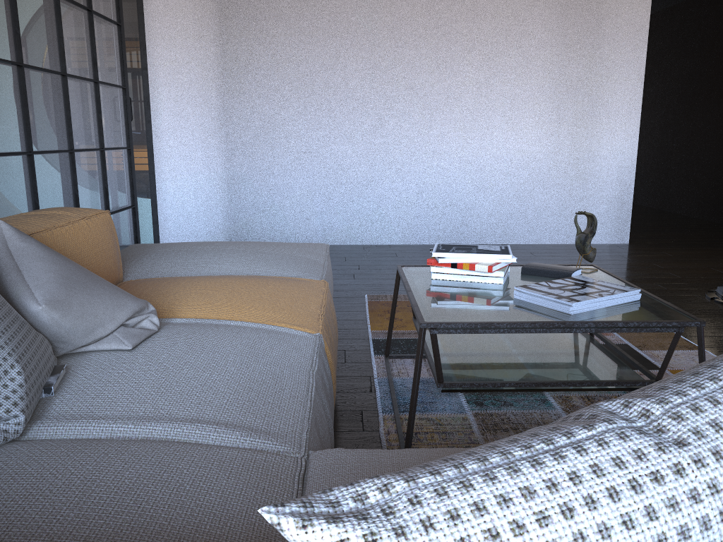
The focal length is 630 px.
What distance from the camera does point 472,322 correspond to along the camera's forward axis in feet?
5.38

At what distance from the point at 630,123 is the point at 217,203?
3.43m

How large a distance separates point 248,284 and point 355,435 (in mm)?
604

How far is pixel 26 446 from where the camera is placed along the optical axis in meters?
1.00

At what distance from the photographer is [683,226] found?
6.31 meters

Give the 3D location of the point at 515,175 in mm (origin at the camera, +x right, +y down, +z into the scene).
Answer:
(1267, -823, 5167)

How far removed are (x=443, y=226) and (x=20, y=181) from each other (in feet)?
10.9

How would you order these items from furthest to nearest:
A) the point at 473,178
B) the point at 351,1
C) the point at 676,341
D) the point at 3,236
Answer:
the point at 473,178 → the point at 351,1 → the point at 676,341 → the point at 3,236

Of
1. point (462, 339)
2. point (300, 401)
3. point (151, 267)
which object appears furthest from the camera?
point (151, 267)

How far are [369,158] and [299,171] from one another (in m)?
0.59

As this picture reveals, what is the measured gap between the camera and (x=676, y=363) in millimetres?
2485

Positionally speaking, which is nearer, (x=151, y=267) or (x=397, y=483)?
(x=397, y=483)

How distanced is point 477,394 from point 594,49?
3.84 metres

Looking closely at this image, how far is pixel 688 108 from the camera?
23.4 ft

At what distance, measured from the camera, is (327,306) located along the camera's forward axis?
2.08 meters

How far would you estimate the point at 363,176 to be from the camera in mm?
5139

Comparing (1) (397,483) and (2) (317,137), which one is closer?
(1) (397,483)

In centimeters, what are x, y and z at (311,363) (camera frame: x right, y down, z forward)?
(-12, 21, 150)

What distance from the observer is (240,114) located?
501 centimetres

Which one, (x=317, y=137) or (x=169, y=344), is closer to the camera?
(x=169, y=344)

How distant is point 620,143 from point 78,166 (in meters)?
4.09

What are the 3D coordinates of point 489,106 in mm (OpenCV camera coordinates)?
(1032, -1355, 5044)

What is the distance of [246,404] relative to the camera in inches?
46.8
